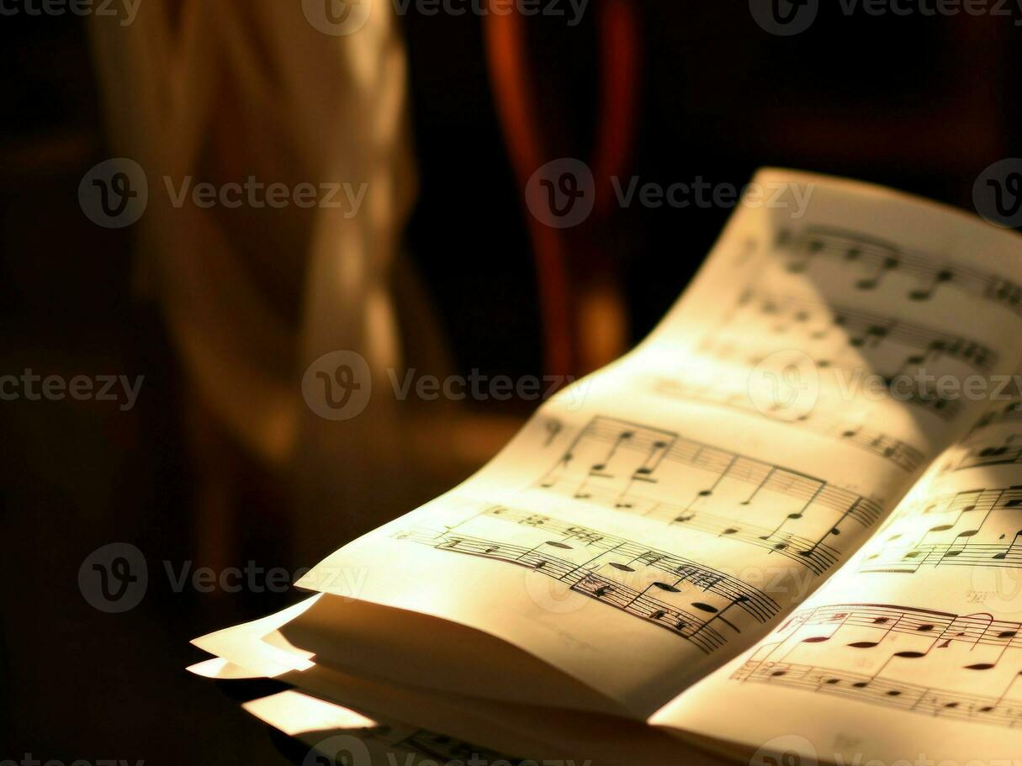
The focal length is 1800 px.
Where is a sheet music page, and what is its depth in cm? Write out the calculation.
Position in the image: (728, 441)
Edges: (455, 620), (1018, 237)
Apparent size = sqrt((1018 - 455)^2 + (620 - 237)^2) = 681 px
Physical size: about 24.0 cm
Depth = focal length * physical size / apparent size = 1800 * 24.0 / 681 = 63.4 cm
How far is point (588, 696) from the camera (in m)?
0.511
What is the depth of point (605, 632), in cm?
52.6
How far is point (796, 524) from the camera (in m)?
0.592
